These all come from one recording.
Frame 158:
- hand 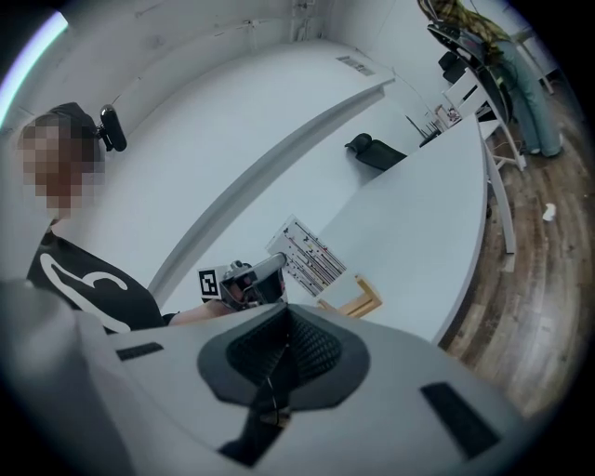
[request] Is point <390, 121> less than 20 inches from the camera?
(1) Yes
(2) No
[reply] (2)
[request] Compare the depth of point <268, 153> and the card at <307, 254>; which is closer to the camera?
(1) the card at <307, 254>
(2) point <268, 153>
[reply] (1)
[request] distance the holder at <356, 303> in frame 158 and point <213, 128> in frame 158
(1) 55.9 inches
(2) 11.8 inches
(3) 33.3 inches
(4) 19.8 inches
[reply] (1)
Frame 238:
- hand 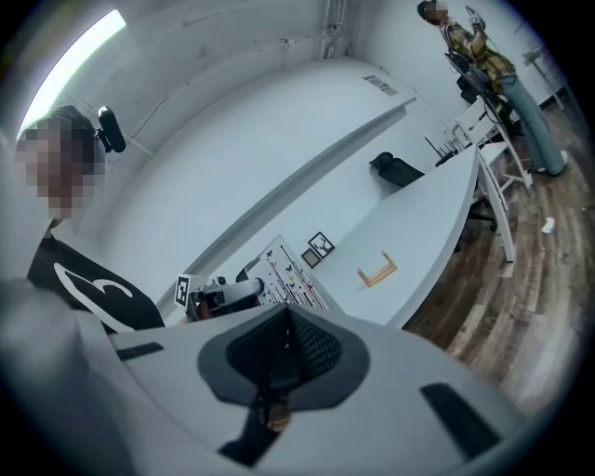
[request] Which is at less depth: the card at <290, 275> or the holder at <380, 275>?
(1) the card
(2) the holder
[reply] (1)
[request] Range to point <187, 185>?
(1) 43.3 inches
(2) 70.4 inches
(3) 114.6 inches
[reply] (1)
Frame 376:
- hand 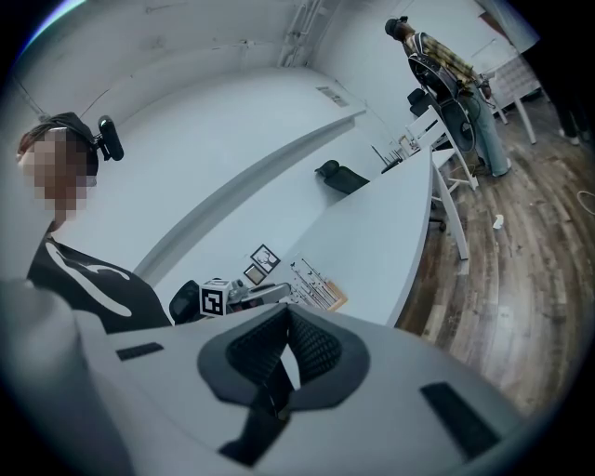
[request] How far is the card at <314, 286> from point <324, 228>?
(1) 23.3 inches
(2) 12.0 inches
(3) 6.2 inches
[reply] (1)
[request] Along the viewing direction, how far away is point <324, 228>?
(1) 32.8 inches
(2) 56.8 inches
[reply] (1)
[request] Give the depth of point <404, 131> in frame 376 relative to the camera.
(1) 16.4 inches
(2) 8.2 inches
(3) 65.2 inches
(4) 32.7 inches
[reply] (3)
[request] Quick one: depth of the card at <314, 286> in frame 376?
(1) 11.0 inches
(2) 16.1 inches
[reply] (1)
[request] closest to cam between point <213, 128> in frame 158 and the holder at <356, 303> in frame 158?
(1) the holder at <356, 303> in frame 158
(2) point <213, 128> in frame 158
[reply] (1)
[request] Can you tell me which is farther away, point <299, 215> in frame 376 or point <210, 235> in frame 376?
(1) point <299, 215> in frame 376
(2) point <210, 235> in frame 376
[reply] (1)
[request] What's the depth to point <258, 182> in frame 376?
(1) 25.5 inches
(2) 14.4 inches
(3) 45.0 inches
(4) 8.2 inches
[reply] (3)
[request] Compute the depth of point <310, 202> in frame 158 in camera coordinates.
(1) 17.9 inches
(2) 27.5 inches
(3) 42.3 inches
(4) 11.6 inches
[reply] (3)
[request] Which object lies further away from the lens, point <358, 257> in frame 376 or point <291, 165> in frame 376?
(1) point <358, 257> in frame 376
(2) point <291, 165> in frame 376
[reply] (2)
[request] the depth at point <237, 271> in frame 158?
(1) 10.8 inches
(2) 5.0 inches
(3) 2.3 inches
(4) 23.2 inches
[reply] (1)
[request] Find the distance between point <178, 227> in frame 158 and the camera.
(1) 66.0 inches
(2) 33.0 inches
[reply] (2)
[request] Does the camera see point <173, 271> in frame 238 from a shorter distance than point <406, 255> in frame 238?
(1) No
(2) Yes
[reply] (1)
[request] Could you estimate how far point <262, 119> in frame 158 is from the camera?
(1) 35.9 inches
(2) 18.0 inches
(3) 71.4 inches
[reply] (1)
